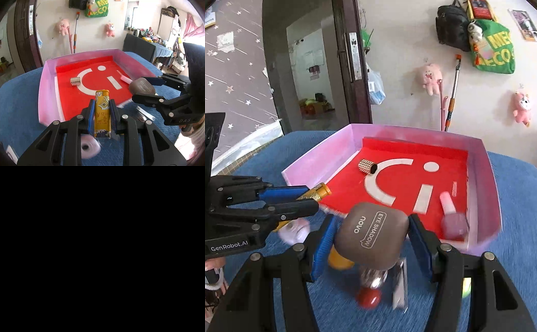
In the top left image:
distance from the yellow lighter seen at (102, 115) to the pink tray seen at (47, 81) is roughly 8.0 inches
The studded metal cylinder seen at (75, 81) lies at roughly 9.1 inches from the camera.
The studded metal cylinder seen at (75, 81) measures 1.2 inches across.
The distance from the camera to the pink tray seen at (47, 81) is 8.2 inches.
The range from the camera to the yellow lighter seen at (102, 115) is 4.1 inches.
